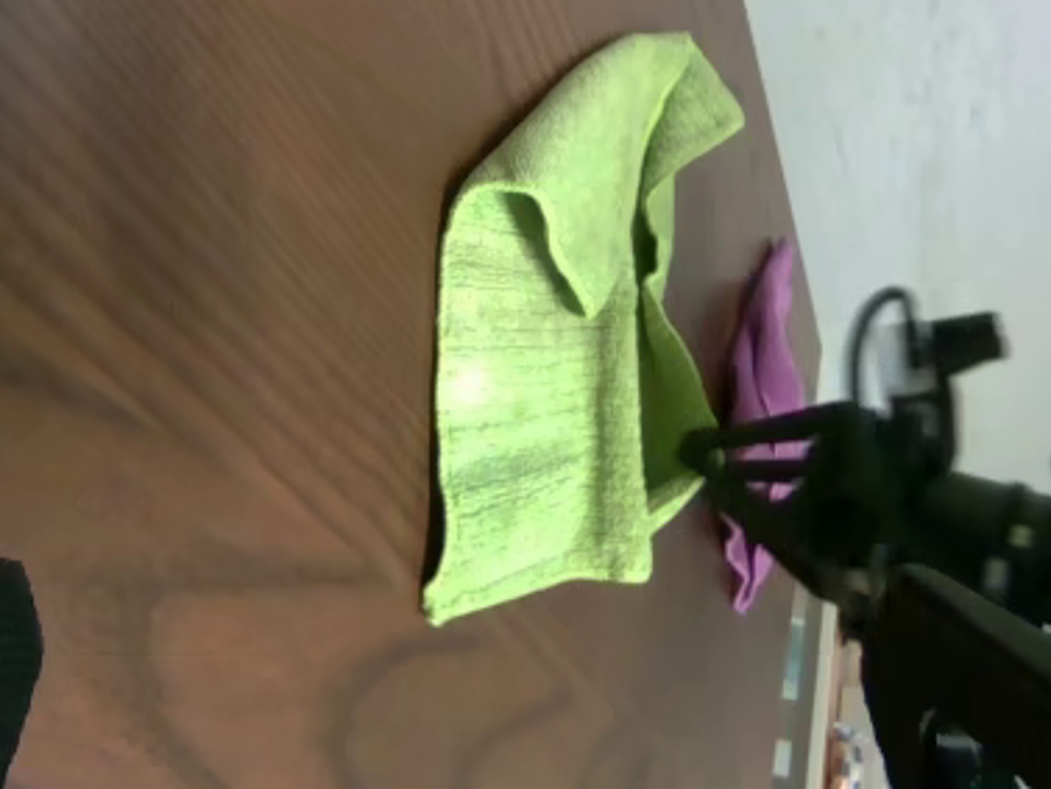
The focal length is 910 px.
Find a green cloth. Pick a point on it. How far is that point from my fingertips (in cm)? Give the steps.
Where the fingertips would meet: at (432, 609), depth ~ 9.5 cm
Green cloth: at (567, 383), depth ~ 38.3 cm
Ahead = object depth - fingertip depth = 38.3 - 9.5 = 28.8 cm
Right of the fingertips ~ 5.4 cm
Down from the fingertips ~ 0.6 cm
Distance = sqrt(ahead**2 + right**2 + down**2) = sqrt(28.8**2 + 5.4**2 + 0.6**2) = 29.3 cm
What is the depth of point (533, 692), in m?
0.396
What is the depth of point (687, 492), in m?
0.436
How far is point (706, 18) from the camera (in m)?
0.604
